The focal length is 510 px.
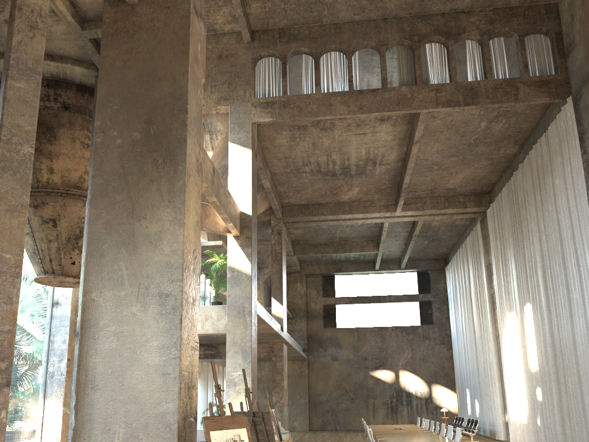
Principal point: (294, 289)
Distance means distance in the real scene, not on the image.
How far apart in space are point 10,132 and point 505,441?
18906 millimetres

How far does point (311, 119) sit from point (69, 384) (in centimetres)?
905

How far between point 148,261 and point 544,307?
12325 millimetres

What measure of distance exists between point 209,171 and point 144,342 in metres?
5.45

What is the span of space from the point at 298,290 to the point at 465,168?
1357cm

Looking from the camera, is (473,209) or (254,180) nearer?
(254,180)

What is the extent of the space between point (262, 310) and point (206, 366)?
938 centimetres

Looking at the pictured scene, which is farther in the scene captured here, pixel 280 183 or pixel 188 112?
pixel 280 183

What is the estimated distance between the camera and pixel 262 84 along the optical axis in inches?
542

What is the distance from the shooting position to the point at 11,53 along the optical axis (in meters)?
5.16

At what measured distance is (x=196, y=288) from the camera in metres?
5.70

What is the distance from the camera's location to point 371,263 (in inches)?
1139

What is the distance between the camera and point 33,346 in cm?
4554

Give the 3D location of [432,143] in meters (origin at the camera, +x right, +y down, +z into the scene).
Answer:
(4.26, -4.52, 15.62)

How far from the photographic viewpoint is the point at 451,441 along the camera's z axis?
421 inches

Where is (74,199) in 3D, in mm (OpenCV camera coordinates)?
(-3446, -1409, 7918)

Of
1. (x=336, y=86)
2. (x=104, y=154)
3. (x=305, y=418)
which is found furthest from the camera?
(x=305, y=418)

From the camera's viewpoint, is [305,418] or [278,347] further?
[305,418]

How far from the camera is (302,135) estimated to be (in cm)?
1504

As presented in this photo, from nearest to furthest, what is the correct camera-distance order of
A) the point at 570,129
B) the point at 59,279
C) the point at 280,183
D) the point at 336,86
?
the point at 59,279 → the point at 570,129 → the point at 336,86 → the point at 280,183

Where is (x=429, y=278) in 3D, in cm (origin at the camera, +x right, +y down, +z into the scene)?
(766, -60, 2871)

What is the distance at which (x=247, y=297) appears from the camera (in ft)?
40.1

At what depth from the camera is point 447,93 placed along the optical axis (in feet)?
42.0
